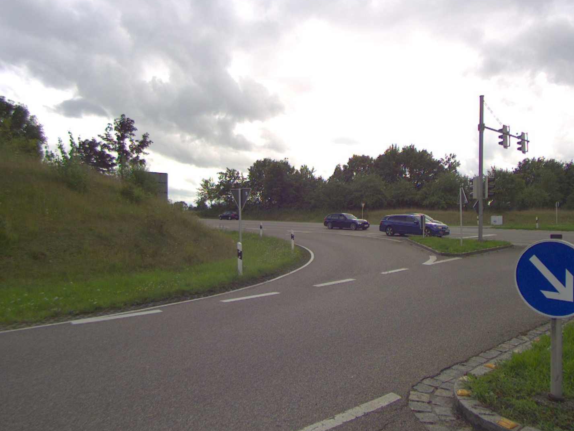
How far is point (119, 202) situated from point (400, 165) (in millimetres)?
63011

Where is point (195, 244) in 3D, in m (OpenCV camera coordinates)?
(-4.00, 1.24, 17.52)

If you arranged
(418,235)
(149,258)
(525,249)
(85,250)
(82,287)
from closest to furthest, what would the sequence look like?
(525,249), (82,287), (85,250), (149,258), (418,235)

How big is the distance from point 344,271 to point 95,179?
526 inches

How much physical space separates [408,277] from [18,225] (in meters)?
11.5

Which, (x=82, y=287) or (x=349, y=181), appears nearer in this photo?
(x=82, y=287)

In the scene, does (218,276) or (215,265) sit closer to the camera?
(218,276)

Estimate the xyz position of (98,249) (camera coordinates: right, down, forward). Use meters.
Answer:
(-6.03, 1.03, 12.76)

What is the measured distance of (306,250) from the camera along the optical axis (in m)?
18.7

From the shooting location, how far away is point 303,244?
836 inches

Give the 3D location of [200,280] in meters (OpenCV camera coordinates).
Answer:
(-2.19, 1.60, 10.14)

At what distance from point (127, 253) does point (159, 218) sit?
3708mm

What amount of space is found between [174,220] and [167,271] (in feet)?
26.8

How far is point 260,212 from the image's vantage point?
74110 millimetres

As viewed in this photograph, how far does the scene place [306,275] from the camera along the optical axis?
11547 mm

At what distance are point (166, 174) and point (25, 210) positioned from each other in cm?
3165

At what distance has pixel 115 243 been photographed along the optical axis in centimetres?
1353

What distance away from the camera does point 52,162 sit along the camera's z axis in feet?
54.0

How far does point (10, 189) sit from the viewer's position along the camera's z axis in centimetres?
1394

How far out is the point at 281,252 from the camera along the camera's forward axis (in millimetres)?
17021

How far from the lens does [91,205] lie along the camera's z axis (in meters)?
15.4

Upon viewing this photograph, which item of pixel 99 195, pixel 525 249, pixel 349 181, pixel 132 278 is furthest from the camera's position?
pixel 349 181

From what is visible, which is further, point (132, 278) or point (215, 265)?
point (215, 265)
